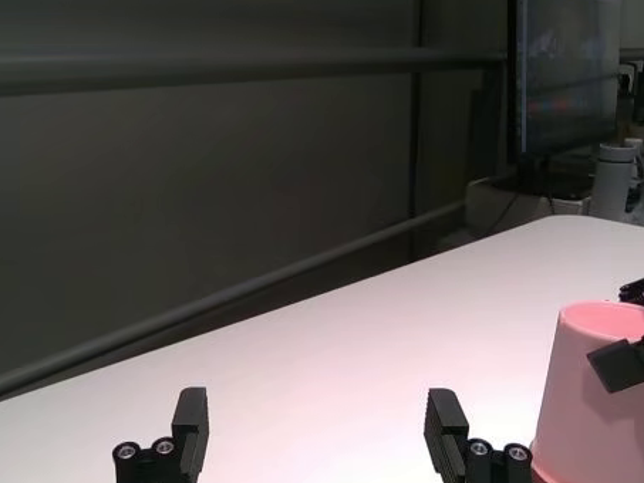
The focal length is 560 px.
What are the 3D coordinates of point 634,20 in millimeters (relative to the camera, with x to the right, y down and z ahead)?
(1469, -1041, 2717)

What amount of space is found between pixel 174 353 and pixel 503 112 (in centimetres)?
115.0

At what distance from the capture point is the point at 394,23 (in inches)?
53.65

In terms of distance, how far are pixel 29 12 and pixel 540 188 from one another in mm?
1054

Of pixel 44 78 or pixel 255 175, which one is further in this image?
pixel 255 175

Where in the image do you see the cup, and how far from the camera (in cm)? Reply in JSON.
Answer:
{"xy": [606, 404], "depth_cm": 25.8}

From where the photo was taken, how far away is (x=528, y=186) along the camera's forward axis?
1.293 m

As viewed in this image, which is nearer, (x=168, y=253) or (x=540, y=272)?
(x=540, y=272)

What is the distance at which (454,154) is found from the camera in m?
1.672

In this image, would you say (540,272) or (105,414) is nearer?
(105,414)

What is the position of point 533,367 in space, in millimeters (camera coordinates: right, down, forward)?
(160, 96, 429)

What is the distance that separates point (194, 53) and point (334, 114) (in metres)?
0.580

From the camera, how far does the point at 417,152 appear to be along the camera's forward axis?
5.008ft

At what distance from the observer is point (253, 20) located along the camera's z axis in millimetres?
1051

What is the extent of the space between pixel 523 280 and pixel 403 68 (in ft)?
1.973

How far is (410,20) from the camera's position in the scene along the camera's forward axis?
1404 millimetres

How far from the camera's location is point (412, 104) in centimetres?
147.6

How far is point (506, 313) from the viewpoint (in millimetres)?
523
